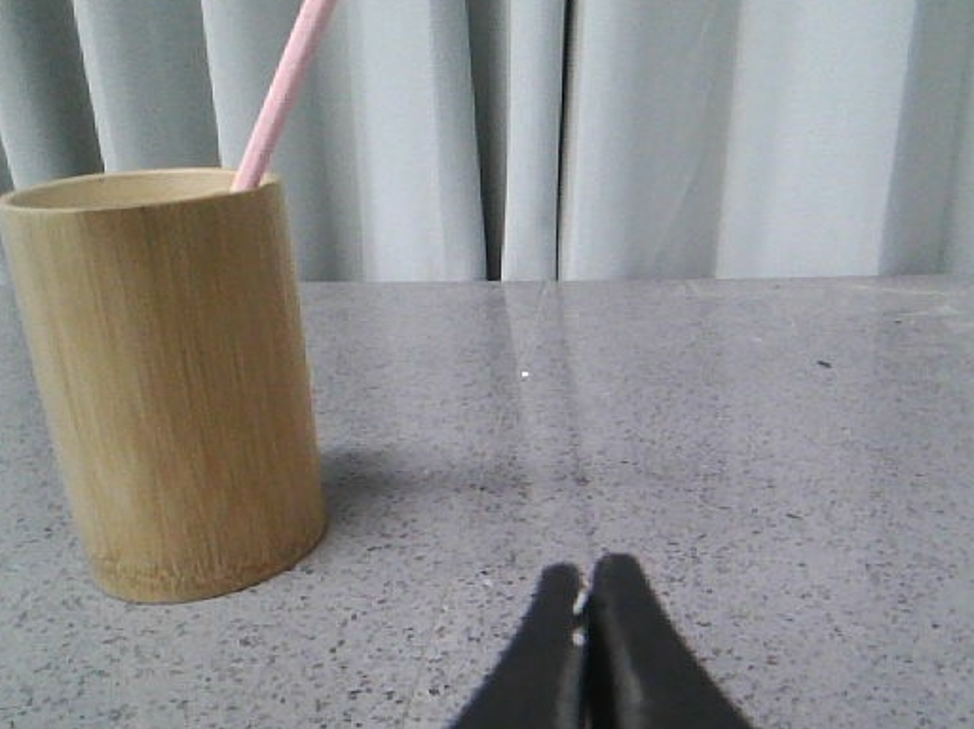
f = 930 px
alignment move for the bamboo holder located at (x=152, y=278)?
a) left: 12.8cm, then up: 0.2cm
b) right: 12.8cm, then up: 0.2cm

a

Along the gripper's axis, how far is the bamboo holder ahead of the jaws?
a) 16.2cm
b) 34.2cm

a

